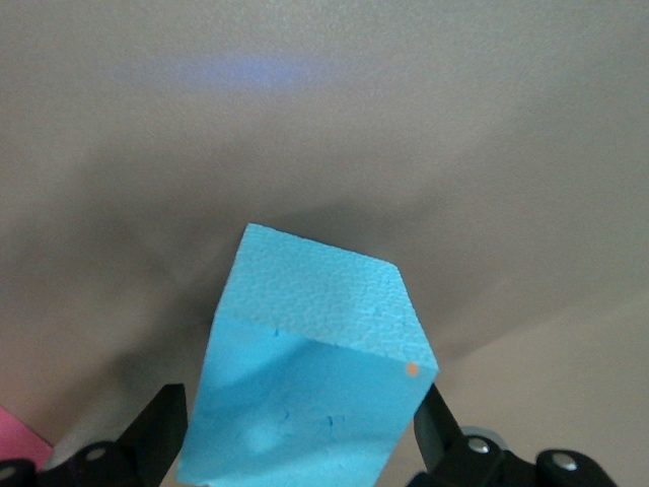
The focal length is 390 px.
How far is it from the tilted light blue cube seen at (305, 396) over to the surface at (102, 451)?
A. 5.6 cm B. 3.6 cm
A.
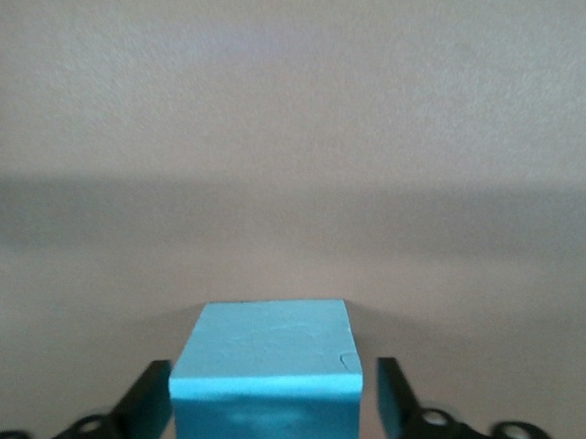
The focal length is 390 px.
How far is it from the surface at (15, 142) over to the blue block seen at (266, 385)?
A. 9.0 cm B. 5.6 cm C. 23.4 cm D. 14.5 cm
D.
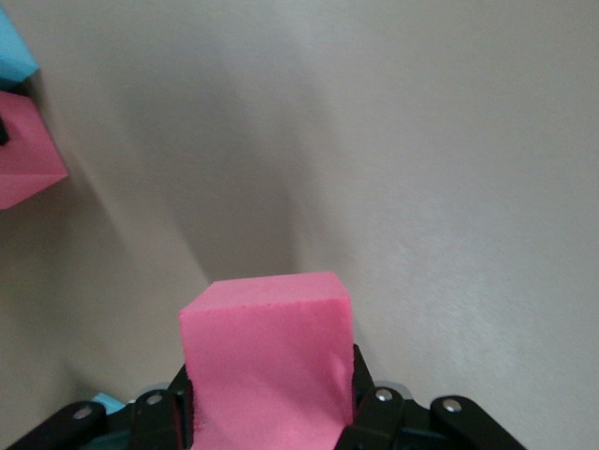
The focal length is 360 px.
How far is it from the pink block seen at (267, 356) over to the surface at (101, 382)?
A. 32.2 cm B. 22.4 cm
B.
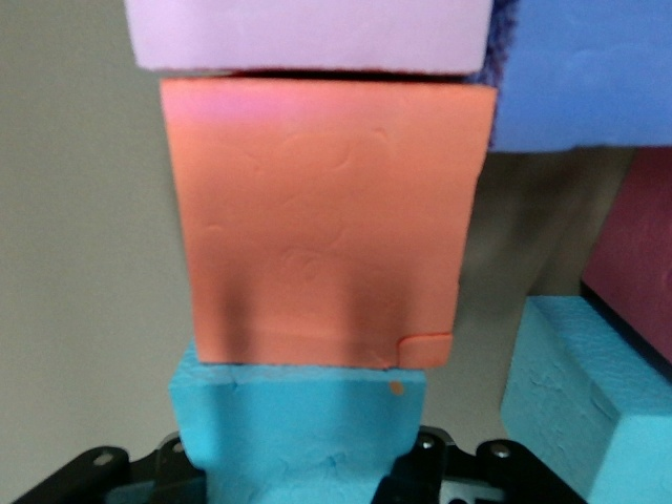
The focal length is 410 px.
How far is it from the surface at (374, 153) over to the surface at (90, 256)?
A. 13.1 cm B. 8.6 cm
A.
